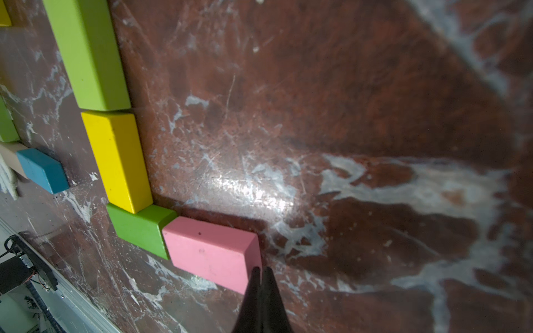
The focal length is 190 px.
I'm curious how wide the pink block at [215, 251] is.
A: 2.0cm
B: 3.3cm
B
the depth at the yellow block at [110, 126]?
A: 17.7cm
B: 10.4cm
B
At what distance from the camera does the green block at [80, 19] appear?
A: 16.3cm
B: 8.6cm
B
Depth estimate for the pink block at [215, 251], please.
A: 5.9cm
B: 10.0cm
C: 3.5cm
D: 17.0cm
B
